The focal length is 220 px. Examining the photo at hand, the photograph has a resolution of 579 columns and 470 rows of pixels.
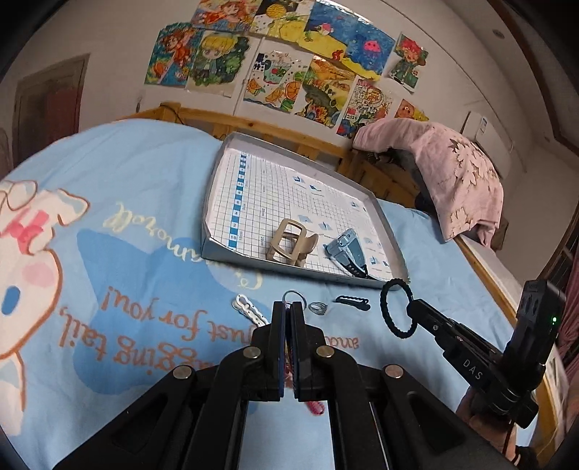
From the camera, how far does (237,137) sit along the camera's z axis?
36.1cm

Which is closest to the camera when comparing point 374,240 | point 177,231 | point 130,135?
point 177,231

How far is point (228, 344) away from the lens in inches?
6.83

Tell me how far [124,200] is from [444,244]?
73.0 cm

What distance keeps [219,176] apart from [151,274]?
19.5 centimetres

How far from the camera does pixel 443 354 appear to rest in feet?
0.43

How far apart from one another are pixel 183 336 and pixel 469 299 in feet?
1.75

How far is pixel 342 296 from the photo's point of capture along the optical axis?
0.904 feet

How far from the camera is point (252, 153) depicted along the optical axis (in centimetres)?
39.1

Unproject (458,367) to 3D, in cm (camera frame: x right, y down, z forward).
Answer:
(12.4, 8.3, 10.9)

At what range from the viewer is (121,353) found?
0.12 m

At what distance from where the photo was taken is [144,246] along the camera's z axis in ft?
0.61

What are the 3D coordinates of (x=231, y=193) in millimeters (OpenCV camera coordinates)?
(-79, -85, 308)

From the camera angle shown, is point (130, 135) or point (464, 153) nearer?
point (130, 135)

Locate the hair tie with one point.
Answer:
(398,307)

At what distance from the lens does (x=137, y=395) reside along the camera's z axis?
10.2 cm

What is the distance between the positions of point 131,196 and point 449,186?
2.598 feet

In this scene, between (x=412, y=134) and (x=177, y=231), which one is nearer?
(x=177, y=231)
